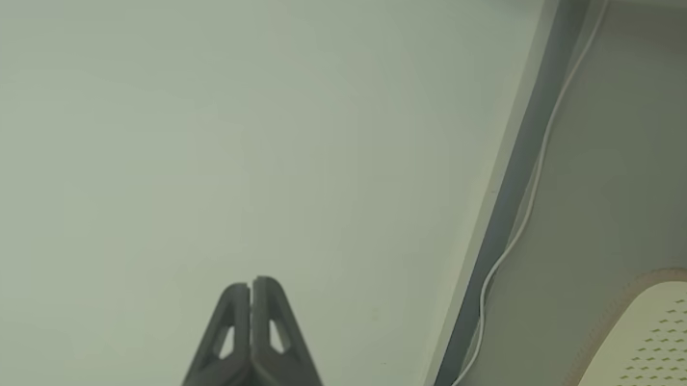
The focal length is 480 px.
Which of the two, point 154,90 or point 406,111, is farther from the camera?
point 406,111

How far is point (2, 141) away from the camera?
58.3 centimetres

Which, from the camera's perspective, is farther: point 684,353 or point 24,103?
point 24,103

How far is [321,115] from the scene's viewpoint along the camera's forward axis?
0.701 meters

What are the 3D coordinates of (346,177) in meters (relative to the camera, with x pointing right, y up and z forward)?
(0.000, 0.023, 0.753)

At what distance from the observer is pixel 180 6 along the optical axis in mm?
590

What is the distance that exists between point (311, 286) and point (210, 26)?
0.441 m

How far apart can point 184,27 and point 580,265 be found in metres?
0.615

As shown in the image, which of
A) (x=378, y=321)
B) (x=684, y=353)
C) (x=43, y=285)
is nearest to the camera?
(x=684, y=353)

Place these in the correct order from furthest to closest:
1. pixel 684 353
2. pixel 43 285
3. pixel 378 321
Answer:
pixel 378 321 > pixel 43 285 > pixel 684 353

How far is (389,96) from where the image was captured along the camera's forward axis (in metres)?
0.720

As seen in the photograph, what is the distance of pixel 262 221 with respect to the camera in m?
0.741

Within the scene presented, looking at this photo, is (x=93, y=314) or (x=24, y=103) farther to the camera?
(x=93, y=314)

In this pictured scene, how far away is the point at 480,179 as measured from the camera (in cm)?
81.9

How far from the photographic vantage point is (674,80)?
604 mm

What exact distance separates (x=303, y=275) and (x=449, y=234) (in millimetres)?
254

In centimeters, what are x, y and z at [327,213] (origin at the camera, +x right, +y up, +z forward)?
(-2.9, -3.2, 76.7)

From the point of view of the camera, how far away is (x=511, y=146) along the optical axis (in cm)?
79.6

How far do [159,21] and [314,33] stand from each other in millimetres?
199

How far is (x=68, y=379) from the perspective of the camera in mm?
760

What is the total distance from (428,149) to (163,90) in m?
0.399

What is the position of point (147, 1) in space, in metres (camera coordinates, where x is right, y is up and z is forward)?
(-0.239, 0.235, 0.576)

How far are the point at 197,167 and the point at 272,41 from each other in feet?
0.657
